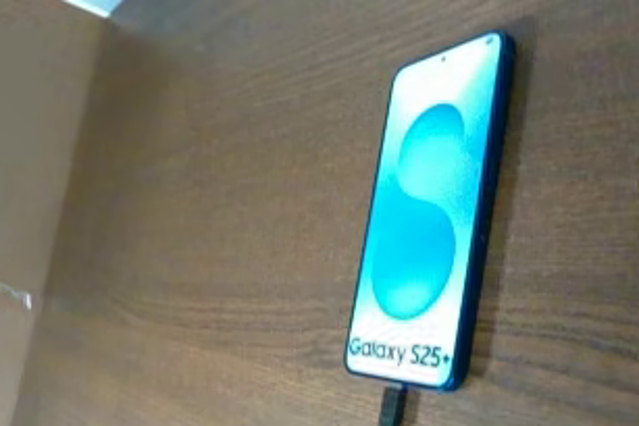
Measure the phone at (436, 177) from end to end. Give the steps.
Real size: about 15.9 cm
Endpoints: (403, 381), (459, 45)
Size in pixels = sqrt((459 - 403)^2 + (381 - 45)^2) = 341 px
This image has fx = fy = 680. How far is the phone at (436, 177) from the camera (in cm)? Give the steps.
Depth = focal length * real size / size in pixels = 680 * 15.9 / 341 = 31.7 cm
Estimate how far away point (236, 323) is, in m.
0.451
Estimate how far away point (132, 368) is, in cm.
58.6
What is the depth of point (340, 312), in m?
0.359
